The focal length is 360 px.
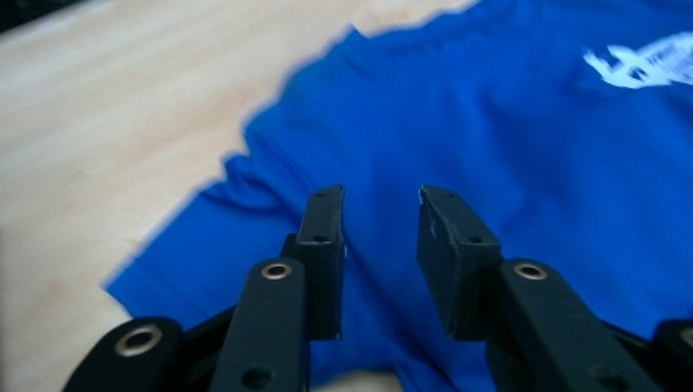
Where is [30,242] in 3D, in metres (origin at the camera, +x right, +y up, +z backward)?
(-0.167, -0.025, -0.186)

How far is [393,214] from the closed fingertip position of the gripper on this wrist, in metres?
0.059

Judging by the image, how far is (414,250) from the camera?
0.528ft

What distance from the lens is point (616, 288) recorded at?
144 mm

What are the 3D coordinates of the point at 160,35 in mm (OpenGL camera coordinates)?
(-136, 118, -258)

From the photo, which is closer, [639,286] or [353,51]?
[639,286]

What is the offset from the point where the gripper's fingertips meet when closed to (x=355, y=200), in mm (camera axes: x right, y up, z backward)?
(-6, 5, -63)

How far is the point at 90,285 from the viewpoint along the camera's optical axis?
172mm

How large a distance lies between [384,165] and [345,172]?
21 mm

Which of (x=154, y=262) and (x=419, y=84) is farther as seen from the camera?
(x=419, y=84)

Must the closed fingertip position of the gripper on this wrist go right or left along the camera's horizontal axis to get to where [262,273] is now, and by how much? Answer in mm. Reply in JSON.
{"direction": "left", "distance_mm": 27}

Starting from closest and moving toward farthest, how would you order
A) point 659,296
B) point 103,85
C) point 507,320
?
point 507,320
point 659,296
point 103,85

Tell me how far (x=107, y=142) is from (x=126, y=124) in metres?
0.016

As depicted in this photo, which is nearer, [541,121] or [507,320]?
[507,320]

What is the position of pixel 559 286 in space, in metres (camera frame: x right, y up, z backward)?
(0.039, -0.017, -0.064)

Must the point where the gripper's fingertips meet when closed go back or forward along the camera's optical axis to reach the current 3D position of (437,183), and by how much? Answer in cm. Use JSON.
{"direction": "forward", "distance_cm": 6.3}

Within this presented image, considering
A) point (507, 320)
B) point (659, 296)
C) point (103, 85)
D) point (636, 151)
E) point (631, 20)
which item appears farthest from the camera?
point (103, 85)

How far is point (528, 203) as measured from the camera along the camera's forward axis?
16.6 centimetres

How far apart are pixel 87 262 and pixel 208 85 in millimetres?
124

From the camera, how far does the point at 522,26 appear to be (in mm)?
219

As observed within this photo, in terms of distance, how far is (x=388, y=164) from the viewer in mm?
183

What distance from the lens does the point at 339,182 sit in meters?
0.180

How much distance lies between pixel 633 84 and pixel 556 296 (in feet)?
0.631

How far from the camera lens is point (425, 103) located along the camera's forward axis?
0.198m

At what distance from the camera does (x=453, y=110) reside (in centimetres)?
19.3

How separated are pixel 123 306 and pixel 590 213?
21.7 cm

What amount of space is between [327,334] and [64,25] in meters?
0.335
